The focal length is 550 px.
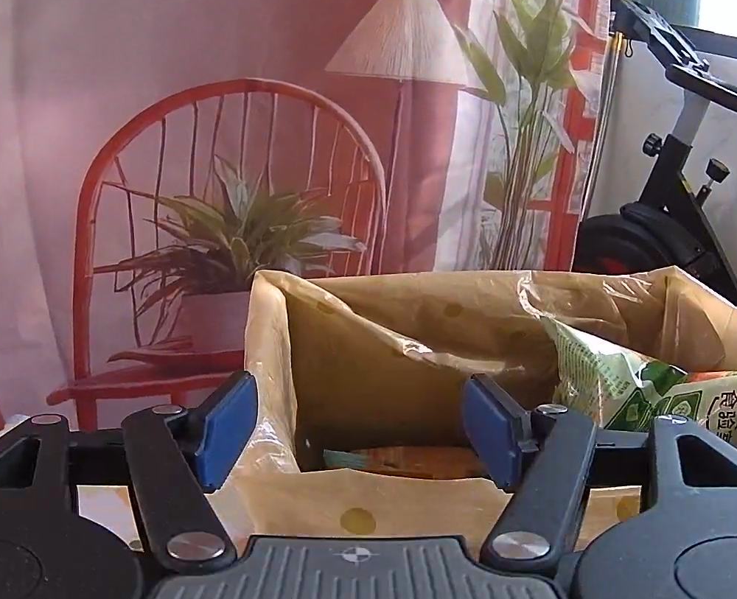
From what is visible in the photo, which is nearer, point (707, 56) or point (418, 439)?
point (418, 439)

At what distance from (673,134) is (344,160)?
82.9cm

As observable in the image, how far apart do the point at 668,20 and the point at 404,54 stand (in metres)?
1.246

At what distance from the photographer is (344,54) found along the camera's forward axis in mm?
609

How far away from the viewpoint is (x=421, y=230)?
80.8 cm

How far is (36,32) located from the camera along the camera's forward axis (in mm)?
404

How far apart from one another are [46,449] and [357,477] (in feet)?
0.303

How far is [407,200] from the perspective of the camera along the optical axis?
76.4cm

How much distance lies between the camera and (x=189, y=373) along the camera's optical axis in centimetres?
66.9

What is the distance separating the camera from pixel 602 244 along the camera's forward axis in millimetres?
1255

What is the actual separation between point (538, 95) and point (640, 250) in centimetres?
52.7

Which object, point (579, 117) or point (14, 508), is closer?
point (14, 508)

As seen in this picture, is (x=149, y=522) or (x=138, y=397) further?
(x=138, y=397)

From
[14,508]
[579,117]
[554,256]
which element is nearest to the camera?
[14,508]

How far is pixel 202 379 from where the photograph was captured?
68.2 cm

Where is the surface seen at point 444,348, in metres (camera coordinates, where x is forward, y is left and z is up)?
(0.350, -0.048, -0.031)

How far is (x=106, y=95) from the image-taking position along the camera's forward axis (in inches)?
18.66

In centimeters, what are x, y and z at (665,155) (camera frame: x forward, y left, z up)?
(108.3, -67.1, 31.0)

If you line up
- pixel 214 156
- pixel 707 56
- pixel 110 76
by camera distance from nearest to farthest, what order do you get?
pixel 110 76
pixel 214 156
pixel 707 56

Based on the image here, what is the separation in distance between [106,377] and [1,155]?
292 mm

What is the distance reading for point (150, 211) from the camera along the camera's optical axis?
1.820ft

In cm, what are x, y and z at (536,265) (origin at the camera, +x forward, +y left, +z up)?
(101.1, -31.7, 6.1)

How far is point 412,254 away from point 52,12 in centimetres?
58.3
